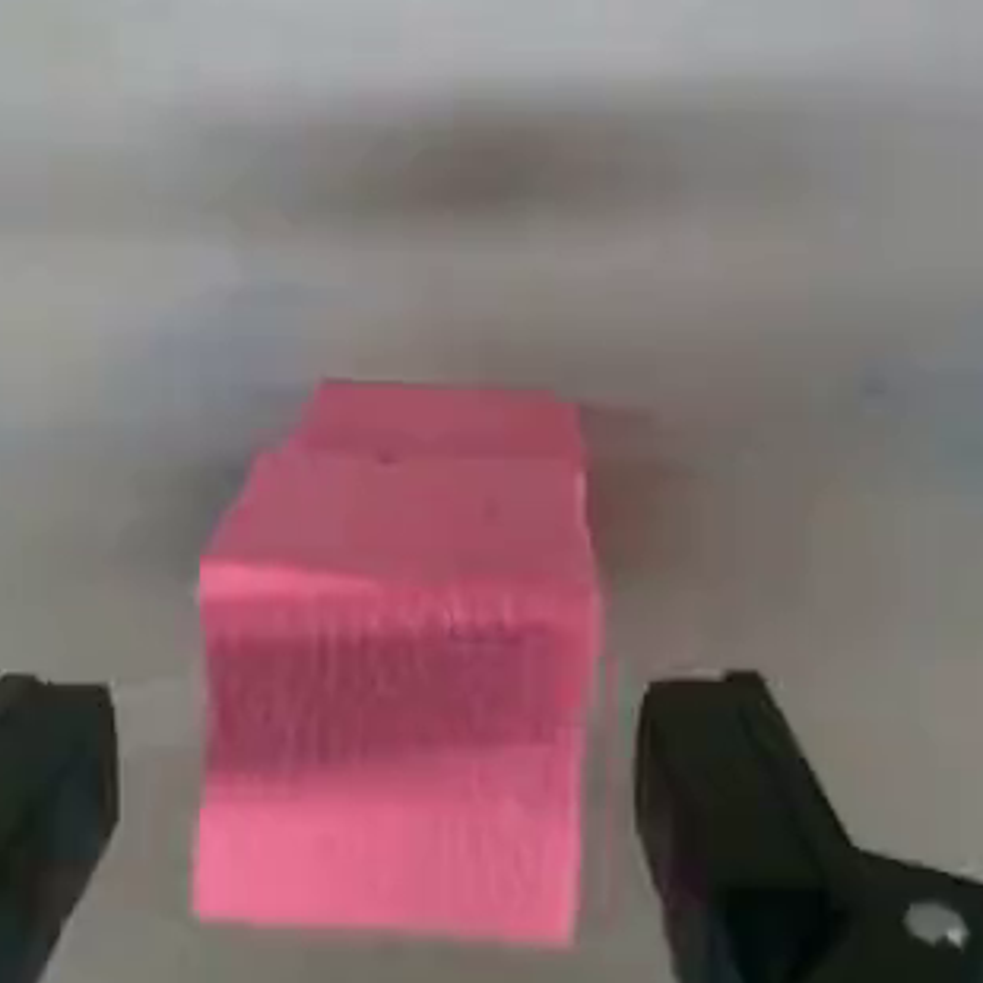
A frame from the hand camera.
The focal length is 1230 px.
the red block at 394,651 grip opening (m) ... 0.059
camera-to-red block at 394,651 distance (m) ... 0.183
